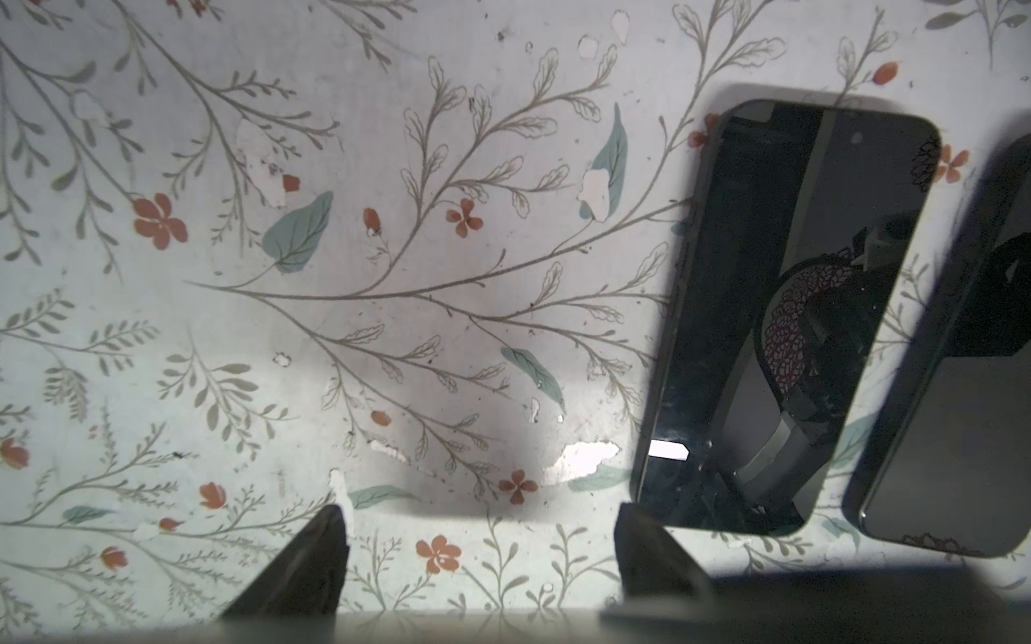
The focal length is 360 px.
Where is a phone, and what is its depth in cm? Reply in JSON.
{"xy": [814, 180], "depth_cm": 11.9}
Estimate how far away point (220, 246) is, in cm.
13.1
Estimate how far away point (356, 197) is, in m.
0.127
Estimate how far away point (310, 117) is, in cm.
12.2
